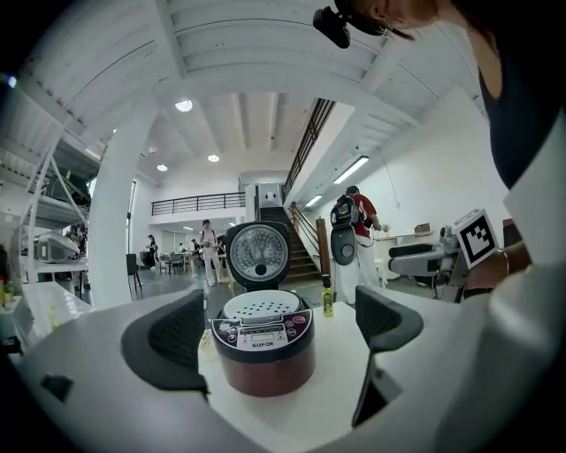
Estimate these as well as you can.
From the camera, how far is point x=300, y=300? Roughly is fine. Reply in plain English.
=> The distance from the camera to point x=300, y=300 is 15 inches.
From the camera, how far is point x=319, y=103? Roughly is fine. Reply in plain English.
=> The distance from the camera to point x=319, y=103 is 87 inches.
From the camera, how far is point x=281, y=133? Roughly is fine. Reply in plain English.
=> The distance from the camera to point x=281, y=133 is 216 inches.
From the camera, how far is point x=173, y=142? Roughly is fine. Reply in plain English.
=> The distance from the camera to point x=173, y=142 is 162 inches.
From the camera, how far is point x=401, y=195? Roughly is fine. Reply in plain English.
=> The distance from the camera to point x=401, y=195 is 75 inches.
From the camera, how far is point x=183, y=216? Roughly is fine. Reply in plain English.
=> The distance from the camera to point x=183, y=216 is 211 inches.
